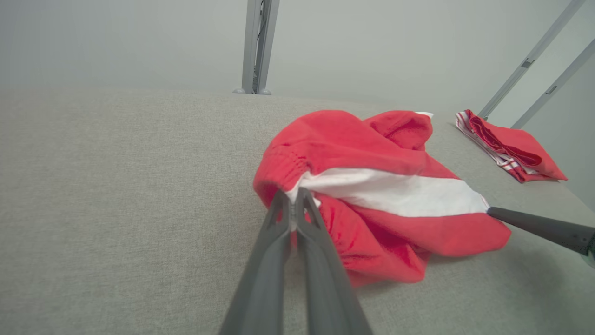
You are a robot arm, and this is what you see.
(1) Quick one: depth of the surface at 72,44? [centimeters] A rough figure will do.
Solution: 46 centimeters
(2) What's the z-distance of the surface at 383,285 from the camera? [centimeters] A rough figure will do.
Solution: 19 centimeters
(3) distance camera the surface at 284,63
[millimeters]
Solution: 633 millimeters
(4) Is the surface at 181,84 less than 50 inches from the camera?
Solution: yep
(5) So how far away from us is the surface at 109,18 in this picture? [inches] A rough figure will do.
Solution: 18 inches
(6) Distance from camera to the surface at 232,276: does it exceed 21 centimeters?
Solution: nope
